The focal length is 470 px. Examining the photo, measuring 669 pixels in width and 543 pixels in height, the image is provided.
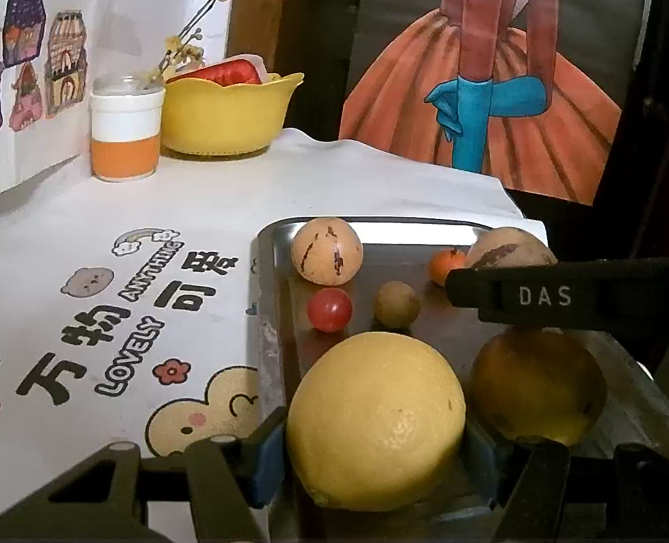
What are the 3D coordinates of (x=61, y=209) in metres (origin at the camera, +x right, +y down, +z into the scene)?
(-0.249, -0.060, 0.368)

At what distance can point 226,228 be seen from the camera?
36.6cm

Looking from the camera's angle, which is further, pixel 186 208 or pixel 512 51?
pixel 512 51

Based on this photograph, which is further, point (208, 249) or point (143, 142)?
point (143, 142)

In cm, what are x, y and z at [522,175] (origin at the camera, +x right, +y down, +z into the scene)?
(39.8, -21.2, 92.3)

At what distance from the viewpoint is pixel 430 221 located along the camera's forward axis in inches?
14.82

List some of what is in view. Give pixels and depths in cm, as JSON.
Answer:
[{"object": "cherry tomato", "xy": [330, 308], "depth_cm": 24.5}, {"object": "large orange-yellow fruit", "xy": [537, 393], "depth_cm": 15.6}, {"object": "big yellow lemon", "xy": [376, 420], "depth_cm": 11.6}, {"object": "small brown fruit", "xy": [397, 303], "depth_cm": 25.4}, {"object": "metal tray", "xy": [272, 274], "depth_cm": 28.2}, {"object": "smaller tan streaked fruit", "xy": [326, 251], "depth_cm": 28.3}]

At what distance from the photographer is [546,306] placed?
5.12 inches

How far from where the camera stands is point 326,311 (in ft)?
0.802

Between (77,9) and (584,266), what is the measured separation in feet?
1.563

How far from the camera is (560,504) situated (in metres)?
0.066

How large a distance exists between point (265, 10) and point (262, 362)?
0.597 metres

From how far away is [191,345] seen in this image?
0.751 ft

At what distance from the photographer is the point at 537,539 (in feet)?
0.182

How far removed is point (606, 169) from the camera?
0.899 m

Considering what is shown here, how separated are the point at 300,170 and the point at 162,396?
38.9cm

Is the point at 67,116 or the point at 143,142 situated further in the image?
the point at 143,142

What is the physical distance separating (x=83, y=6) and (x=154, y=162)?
19.3 cm
